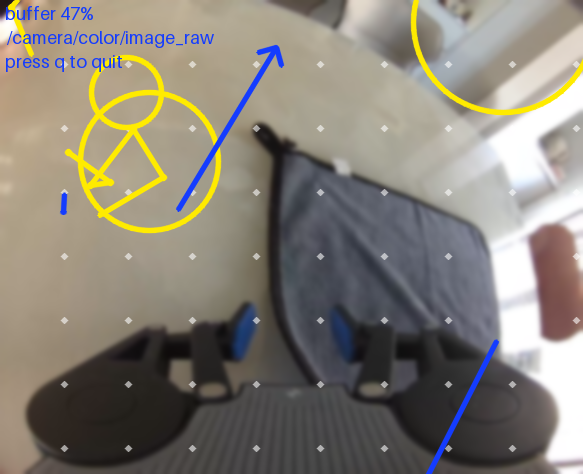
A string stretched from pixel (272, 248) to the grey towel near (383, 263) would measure nine centimetres.
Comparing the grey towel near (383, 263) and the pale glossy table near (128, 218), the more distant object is the grey towel.
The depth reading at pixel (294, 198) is eighteen centimetres.
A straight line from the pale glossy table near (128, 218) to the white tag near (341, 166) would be seventeen centimetres long.
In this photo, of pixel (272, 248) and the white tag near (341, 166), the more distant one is the white tag near (341, 166).
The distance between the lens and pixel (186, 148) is seventeen centimetres.
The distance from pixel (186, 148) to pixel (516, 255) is fifty-four centimetres.
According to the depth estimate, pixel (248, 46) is twenty-four centimetres from the camera.
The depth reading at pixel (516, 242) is forty-one centimetres.
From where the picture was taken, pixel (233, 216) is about seventeen centimetres away.
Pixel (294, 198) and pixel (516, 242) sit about fifty centimetres from each other.
